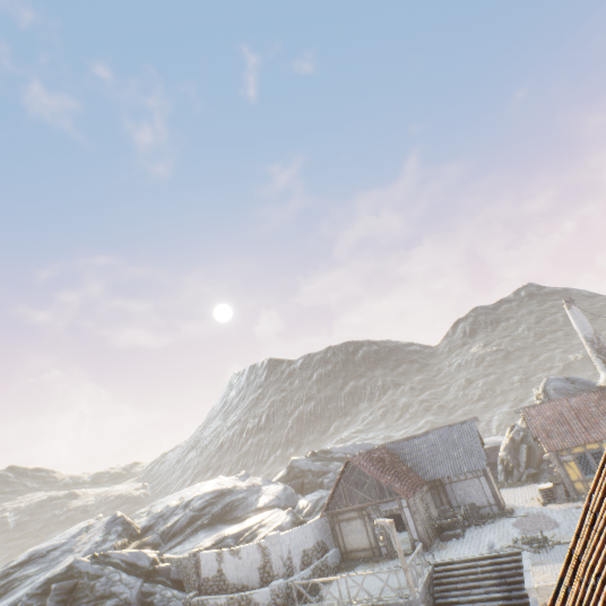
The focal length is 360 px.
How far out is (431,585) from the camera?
18016 mm

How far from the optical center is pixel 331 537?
79.0ft

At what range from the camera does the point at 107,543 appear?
1053 inches

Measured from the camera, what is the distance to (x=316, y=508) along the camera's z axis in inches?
1324

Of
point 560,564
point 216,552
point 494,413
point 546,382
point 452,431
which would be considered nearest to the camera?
point 560,564

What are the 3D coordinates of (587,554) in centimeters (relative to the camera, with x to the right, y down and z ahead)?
(390, 346, 505)

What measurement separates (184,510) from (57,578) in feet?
41.3

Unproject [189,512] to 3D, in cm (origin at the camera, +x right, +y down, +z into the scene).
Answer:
(-1025, 1892, 3260)

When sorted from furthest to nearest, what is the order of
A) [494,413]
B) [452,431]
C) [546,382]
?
[494,413]
[546,382]
[452,431]

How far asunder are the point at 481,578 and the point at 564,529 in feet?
17.2

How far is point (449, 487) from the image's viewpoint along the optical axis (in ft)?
85.3

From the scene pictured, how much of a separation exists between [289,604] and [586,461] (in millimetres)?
19765

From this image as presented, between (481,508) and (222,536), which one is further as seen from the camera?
(222,536)

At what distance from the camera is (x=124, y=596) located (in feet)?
67.8

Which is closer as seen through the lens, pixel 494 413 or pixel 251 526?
pixel 251 526

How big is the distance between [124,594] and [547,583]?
21.5 m

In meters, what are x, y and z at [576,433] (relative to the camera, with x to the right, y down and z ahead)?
(17.70, 8.52, 23.82)

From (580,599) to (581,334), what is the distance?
27079 millimetres

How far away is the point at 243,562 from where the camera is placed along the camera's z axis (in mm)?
21211

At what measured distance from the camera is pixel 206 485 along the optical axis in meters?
38.3

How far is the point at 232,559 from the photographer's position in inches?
850

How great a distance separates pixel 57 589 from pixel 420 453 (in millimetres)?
24643

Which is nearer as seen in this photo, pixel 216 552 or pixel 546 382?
pixel 216 552
